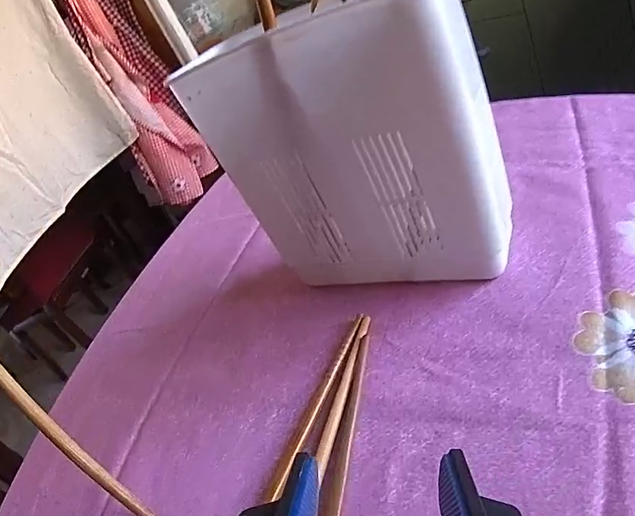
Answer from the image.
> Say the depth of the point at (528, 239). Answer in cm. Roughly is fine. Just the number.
25
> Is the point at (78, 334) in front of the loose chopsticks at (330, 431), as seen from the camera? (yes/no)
No.
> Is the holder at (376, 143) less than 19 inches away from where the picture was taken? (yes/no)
Yes.
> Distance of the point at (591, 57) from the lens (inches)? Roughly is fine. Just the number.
55
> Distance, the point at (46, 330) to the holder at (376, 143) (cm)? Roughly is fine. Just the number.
266
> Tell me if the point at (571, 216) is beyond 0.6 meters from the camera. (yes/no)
No.
